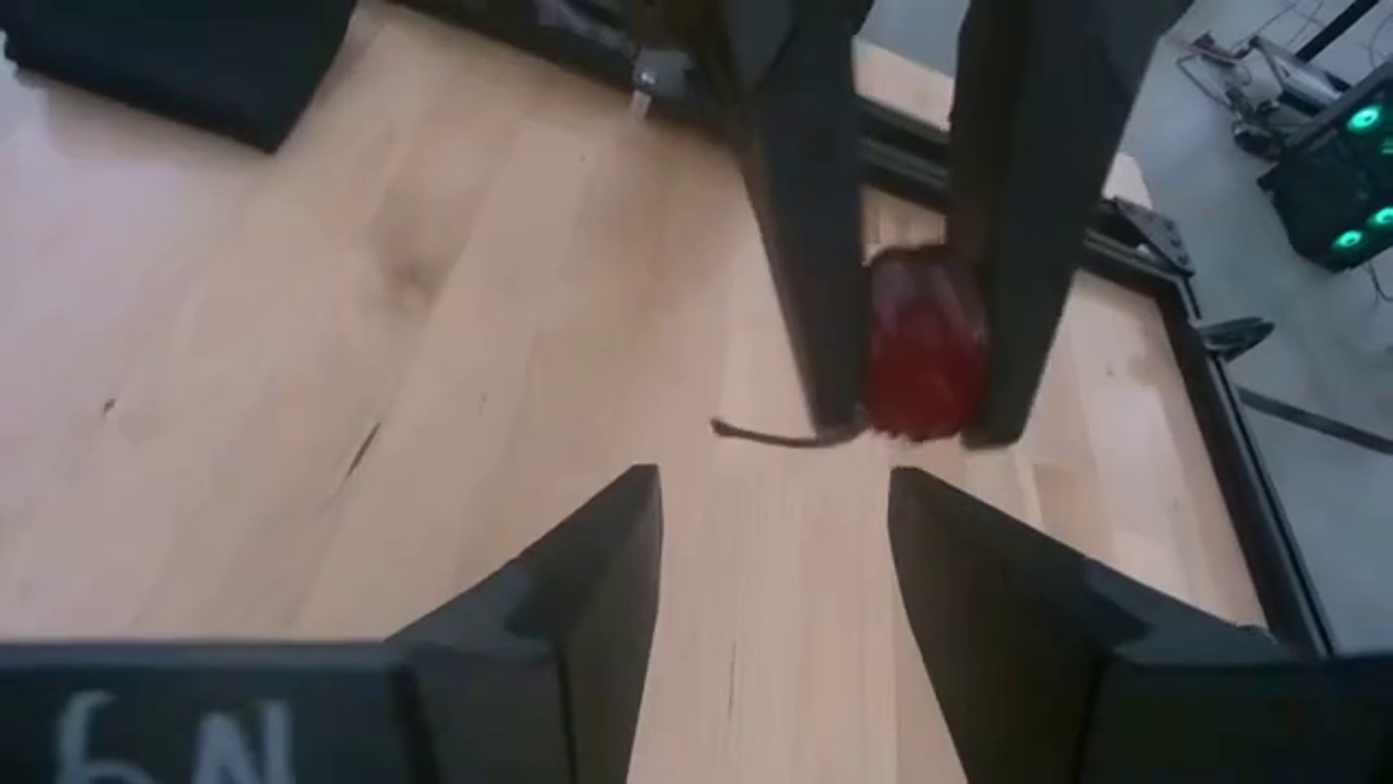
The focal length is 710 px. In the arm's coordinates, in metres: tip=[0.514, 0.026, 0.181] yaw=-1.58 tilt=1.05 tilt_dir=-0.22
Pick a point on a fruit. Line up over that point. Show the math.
Fruit: at (921, 338)
Going straight down, the gripper lands at: (548, 741)
Error right in the picture ≈ 0.008 m
Error up in the picture ≈ 0.009 m
Picture right, in the arm's axes = (cos(yaw), sin(yaw)) = (cos(-1.58), sin(-1.58)) = (-0.009, -1.000)
Picture up, in the arm's axes = (-sin(yaw), cos(yaw)) = (1.000, -0.009)
Move = error right · picture right + error up · picture up = 0.008 · (-0.009, -1.000) + 0.009 · (1.000, -0.009) = (0.009, -0.008) m
Target = tip + move = (0.514, 0.026) + (0.009, -0.008) = (0.523, 0.018) m
Length of the move = √(0.009² + (-0.008)²) = 0.012 m
Lined up before moving (within 0.02 m)? 0.012 < 0.02, so yes
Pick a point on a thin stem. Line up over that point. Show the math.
Thin stem: at (760, 436)
Going straight down, the gripper lands at: (548, 741)
Error right in the picture ≈ 0.084 m
Error up in the picture ≈ 0.140 m
Picture right, in the arm's axes = (cos(yaw), sin(yaw)) = (cos(-1.58), sin(-1.58)) = (-0.009, -1.000)
Picture up, in the arm's axes = (-sin(yaw), cos(yaw)) = (1.000, -0.009)
Move = error right · picture right + error up · picture up = 0.084 · (-0.009, -1.000) + 0.140 · (1.000, -0.009) = (0.139, -0.085) m
Target = tip + move = (0.514, 0.026) + (0.139, -0.085) = (0.653, -0.059) m
Length of the move = √(0.139² + (-0.085)²) = 0.163 m
Lined up before moving (within 0.02 m)? 0.163 ≥ 0.02, so no
